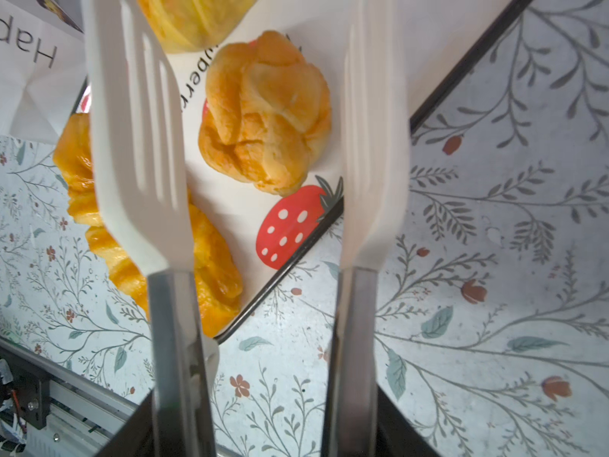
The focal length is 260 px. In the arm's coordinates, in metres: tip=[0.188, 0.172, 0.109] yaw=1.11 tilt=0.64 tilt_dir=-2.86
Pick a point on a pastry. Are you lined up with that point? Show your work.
Pastry: at (189, 23)
Where the gripper would land if lowered straight down: (325, 296)
Gap right in the picture ≈ -0.087 m
Gap up in the picture ≈ 0.179 m
Picture right, in the arm's axes = (cos(yaw), sin(yaw)) = (cos(1.11), sin(1.11)) = (0.445, 0.896)
Picture up, in the arm's axes = (-sin(yaw), cos(yaw)) = (-0.896, 0.445)
Move = gap right × picture right + gap up × picture up = -0.087 × (0.445, 0.896) + 0.179 × (-0.896, 0.445) = (-0.199, 0.002) m
New position = tip + move = (0.188, 0.172) + (-0.199, 0.002) = (-0.011, 0.174) m
Length of the move = √((-0.199)² + 0.002²) = 0.199 m
Lined up (within 0.02 m)? 0.199 ≥ 0.02, so no
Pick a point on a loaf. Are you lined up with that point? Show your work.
Loaf: at (217, 272)
Where the gripper would land if lowered straight down: (325, 296)
Gap right in the picture ≈ -0.066 m
Gap up in the picture ≈ 0.016 m
Picture right, in the arm's axes = (cos(yaw), sin(yaw)) = (cos(1.11), sin(1.11)) = (0.445, 0.896)
Picture up, in the arm's axes = (-sin(yaw), cos(yaw)) = (-0.896, 0.445)
Move = gap right × picture right + gap up × picture up = -0.066 × (0.445, 0.896) + 0.016 × (-0.896, 0.445) = (-0.044, -0.052) m
New position = tip + move = (0.188, 0.172) + (-0.044, -0.052) = (0.144, 0.120) m
Length of the move = √((-0.044)² + (-0.052)²) = 0.068 m
Lined up (within 0.02 m)? 0.068 ≥ 0.02, so no
